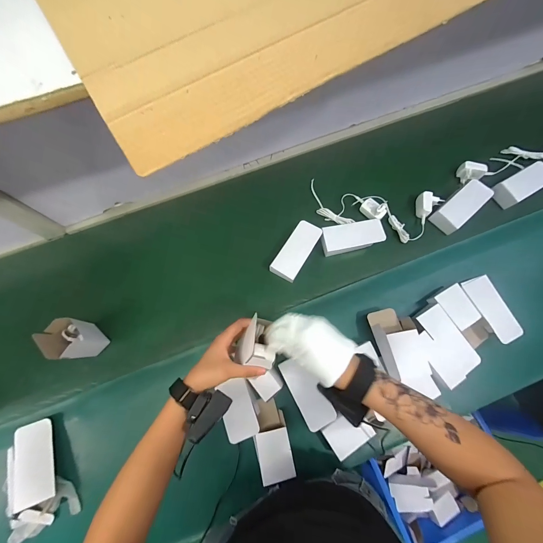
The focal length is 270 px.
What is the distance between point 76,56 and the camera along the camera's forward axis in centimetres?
26.2

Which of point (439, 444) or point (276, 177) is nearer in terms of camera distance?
point (439, 444)

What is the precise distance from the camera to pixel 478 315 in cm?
59.1

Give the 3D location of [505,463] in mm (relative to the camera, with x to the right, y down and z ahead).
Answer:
(258, 212, 294)

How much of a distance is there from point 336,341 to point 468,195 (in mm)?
603

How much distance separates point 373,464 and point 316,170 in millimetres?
939

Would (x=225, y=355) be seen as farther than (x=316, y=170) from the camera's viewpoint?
No

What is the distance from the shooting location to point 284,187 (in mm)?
795

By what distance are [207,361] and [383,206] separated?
550mm

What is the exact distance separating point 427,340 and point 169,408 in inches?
19.65

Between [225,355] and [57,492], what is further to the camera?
[57,492]

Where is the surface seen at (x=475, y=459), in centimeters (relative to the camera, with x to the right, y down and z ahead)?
(22.2, 20.4, 29.0)

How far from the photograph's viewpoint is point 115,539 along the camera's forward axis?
0.974ft

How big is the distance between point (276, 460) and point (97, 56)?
651mm

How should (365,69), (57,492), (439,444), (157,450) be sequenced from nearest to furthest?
(439,444), (157,450), (57,492), (365,69)

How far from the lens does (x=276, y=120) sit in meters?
0.709

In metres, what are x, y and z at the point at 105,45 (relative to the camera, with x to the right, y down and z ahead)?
(-0.170, -0.231, 0.272)

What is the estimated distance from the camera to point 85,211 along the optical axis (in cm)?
69.3

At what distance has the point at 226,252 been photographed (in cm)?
81.1

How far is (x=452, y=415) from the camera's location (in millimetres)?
314

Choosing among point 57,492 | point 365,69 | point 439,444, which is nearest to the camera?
point 439,444

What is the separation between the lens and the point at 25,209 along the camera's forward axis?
0.618m

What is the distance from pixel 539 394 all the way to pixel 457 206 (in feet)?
2.240
